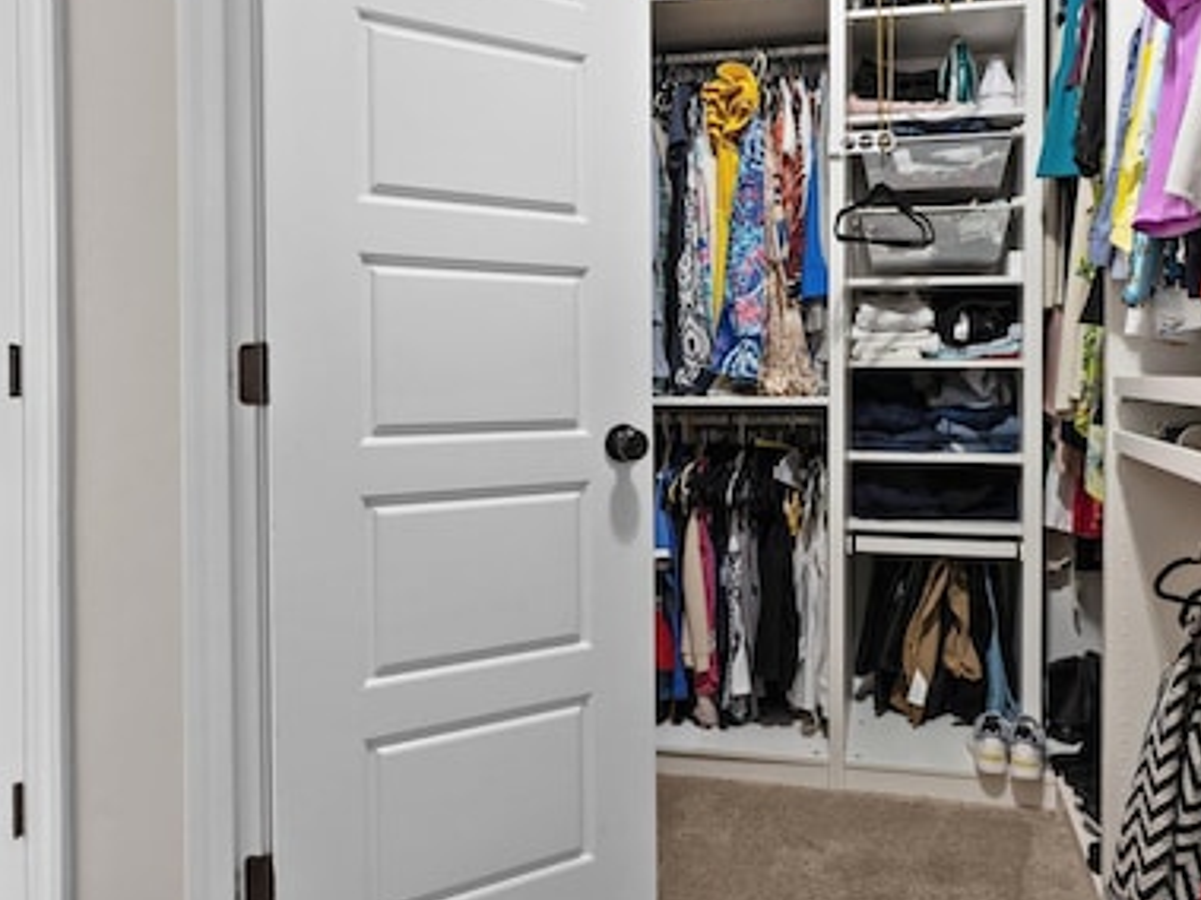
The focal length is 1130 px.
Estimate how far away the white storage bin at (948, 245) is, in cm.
267.6
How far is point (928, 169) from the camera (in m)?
2.668
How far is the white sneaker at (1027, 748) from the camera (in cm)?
263.3
